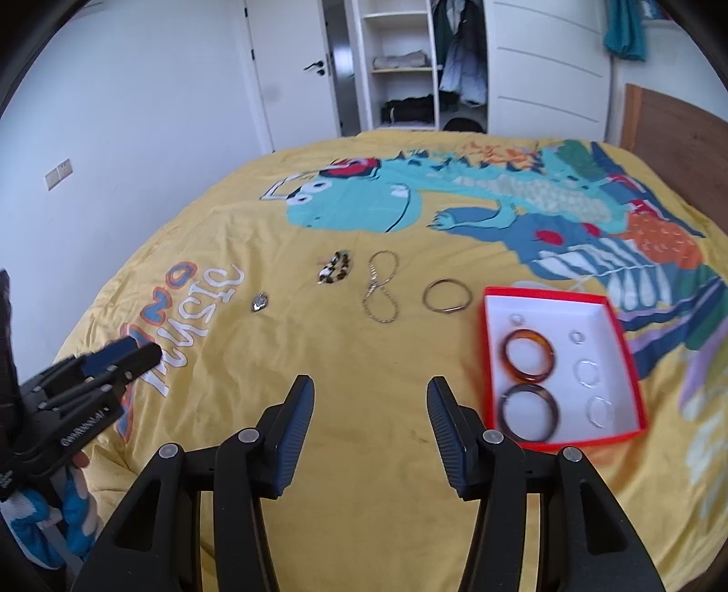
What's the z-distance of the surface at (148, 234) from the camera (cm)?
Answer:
127.1 cm.
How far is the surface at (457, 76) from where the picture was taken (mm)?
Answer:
1046 mm.
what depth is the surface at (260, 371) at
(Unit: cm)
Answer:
33.4 cm.
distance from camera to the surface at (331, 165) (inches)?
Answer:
32.8 in.
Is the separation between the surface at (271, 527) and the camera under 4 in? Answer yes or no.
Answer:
No.
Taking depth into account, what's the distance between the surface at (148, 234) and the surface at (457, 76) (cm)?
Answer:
199.2 cm.
